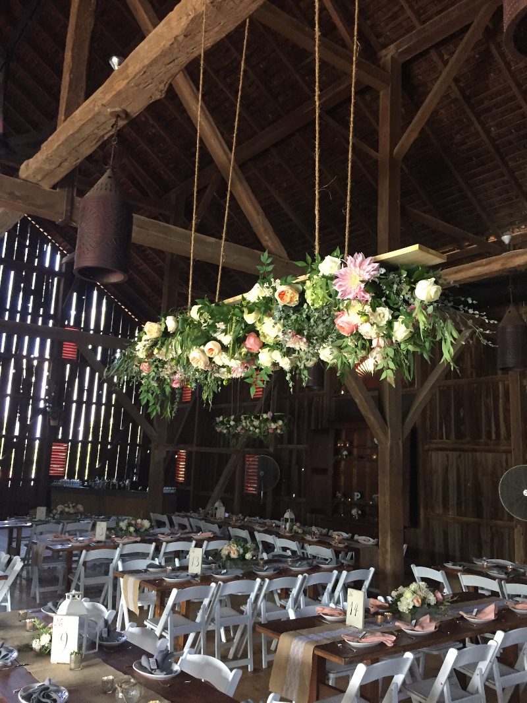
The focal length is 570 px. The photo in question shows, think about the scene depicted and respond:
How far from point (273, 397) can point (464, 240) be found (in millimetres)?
5320

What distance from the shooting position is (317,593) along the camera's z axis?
6969 mm

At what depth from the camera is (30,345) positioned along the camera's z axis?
15.0m

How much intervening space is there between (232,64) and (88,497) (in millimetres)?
9149

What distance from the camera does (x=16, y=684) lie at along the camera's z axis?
8.57 feet

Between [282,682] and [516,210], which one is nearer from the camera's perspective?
[282,682]

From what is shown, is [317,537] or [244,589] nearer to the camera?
[244,589]

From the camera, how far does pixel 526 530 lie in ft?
27.0

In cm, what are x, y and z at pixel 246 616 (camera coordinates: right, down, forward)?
(-15, 228, 495)

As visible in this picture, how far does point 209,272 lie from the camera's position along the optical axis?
13492mm

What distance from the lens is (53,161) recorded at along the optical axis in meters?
4.16

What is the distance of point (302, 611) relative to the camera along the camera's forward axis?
14.3 feet

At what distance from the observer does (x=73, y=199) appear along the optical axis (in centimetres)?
476

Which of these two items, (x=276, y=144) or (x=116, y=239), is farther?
(x=276, y=144)

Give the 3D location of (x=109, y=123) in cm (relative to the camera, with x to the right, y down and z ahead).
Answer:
(-97, -144, 362)

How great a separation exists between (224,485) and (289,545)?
209 inches

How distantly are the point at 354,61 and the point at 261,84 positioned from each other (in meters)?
6.07

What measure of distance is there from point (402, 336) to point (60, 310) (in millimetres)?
13875

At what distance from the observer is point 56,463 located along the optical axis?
585 inches

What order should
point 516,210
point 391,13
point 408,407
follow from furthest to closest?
1. point 408,407
2. point 516,210
3. point 391,13

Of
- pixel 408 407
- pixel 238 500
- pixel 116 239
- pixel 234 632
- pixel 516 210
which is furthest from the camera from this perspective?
pixel 238 500

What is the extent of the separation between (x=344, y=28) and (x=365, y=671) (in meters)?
7.27

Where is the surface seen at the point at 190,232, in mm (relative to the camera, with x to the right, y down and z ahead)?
(-684, -1117, 5387)
